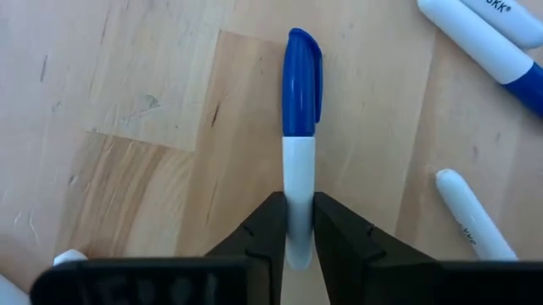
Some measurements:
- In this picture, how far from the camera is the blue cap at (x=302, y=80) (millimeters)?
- 94 mm
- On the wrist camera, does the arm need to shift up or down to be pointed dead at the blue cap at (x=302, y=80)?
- up
